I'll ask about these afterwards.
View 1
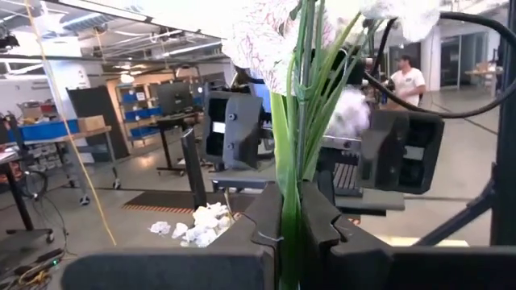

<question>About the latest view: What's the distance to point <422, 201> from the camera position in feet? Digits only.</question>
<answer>8.8</answer>
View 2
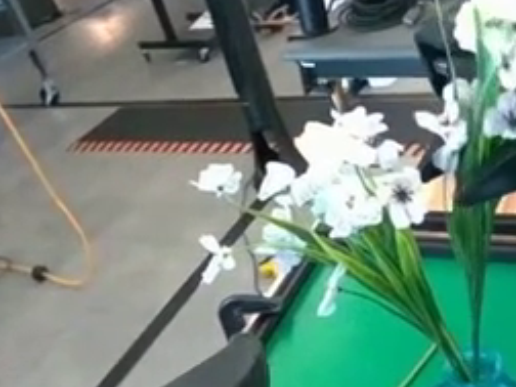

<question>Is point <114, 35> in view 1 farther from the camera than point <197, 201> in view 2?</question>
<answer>Yes</answer>
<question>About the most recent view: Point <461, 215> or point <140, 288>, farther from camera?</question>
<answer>point <140, 288></answer>
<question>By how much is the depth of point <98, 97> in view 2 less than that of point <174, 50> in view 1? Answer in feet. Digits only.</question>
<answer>2.8</answer>
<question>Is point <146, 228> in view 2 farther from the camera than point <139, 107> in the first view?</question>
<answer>No</answer>
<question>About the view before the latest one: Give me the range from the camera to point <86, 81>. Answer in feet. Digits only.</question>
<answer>17.1</answer>
